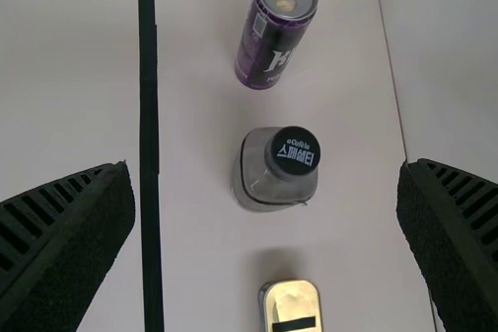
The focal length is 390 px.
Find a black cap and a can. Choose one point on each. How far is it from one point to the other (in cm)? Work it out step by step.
Black cap: at (296, 152), depth ≈ 28.6 cm
Can: at (283, 8), depth ≈ 33.3 cm
Difference in the image plane ≈ 12.4 cm
Depth difference = 33.3 - 28.6 = 4.7 cm
Total distance = √(difference in the image plane² + depth difference²) = √(12.4² + 4.7²) = 13.3 cm
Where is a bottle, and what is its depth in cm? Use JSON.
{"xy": [276, 162], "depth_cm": 28.1}
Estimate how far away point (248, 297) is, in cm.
40.6
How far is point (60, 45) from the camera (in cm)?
42.1
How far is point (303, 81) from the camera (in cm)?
48.8
